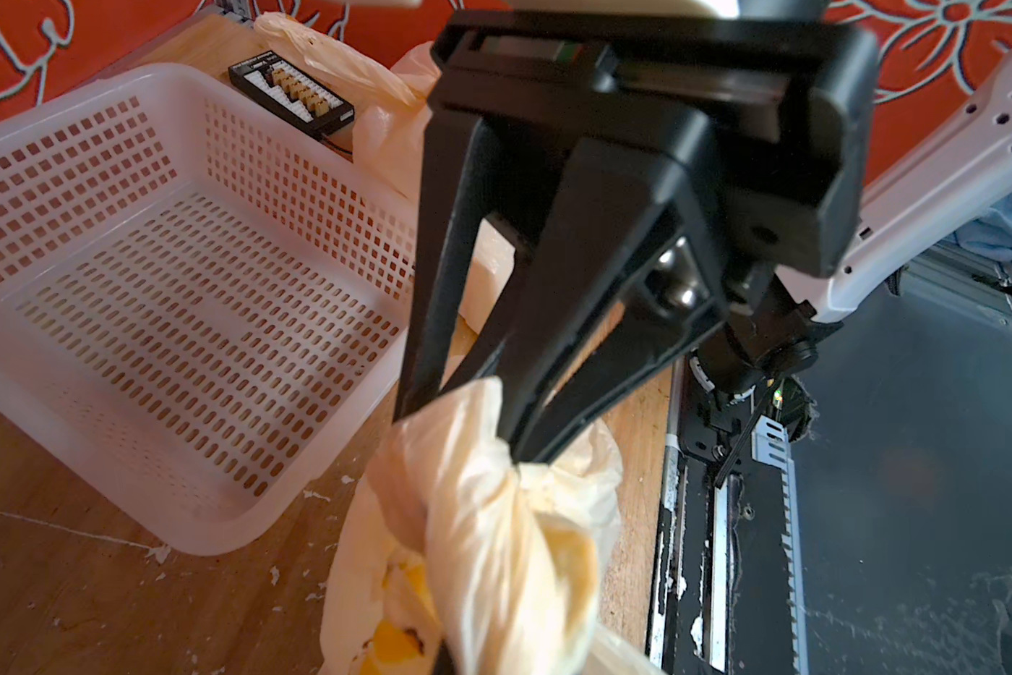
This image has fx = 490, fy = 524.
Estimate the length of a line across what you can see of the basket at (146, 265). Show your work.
Actual size ≈ 27.9 cm
Edges: (9, 418), (261, 108)
Apparent size = sqrt((261 - 9)^2 + (418 - 108)^2) = 400 px
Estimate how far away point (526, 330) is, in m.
0.100
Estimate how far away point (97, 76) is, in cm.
58.4
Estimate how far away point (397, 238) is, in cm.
42.7
